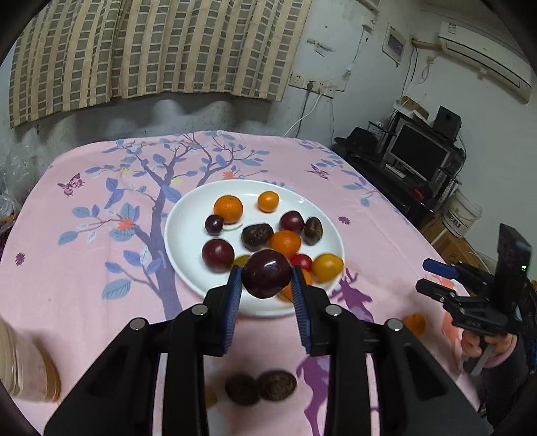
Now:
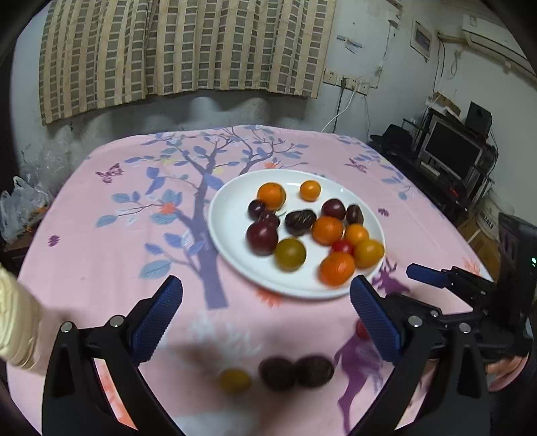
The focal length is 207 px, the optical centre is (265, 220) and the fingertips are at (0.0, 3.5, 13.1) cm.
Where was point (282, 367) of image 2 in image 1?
[244, 385]
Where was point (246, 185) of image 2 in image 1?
[203, 198]
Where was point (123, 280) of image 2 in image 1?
[87, 300]
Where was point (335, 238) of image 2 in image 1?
[292, 252]
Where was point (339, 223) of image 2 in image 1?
[296, 237]
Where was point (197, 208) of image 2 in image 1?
[155, 223]
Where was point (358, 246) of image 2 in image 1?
[317, 260]
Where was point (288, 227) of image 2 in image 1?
[244, 243]
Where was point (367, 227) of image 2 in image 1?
[326, 240]
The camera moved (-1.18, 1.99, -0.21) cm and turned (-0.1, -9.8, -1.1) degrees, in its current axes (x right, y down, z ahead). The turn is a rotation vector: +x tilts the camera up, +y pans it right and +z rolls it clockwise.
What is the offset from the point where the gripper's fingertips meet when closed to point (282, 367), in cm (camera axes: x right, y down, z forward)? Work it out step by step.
Match in image 1: (244, 385)
Lens distortion: too large to triangulate
Depth by eye: about 14.4 cm
Right of the camera: about 1.4 cm
Down from the camera: about 12.5 cm
Offset = (right, down, depth) - fingertips = (1.4, 12.5, 14.4) - (0.0, 3.5, 13.1) = (1.4, 9.0, 1.3) cm
Is that point where the fingertips would close? no
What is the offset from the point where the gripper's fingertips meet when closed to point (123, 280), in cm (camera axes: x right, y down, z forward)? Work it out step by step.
Match in image 1: (87, 300)
Lens distortion: too large to triangulate
Depth by eye: about 19.7 cm
Right of the camera: about -17.0 cm
Down from the camera: about 7.1 cm
Offset = (right, down, depth) - fingertips = (-17.0, 7.1, 19.7) - (0.0, 3.5, 13.1) = (-17.0, 3.6, 6.6) cm
Is that point where the fingertips would close? no
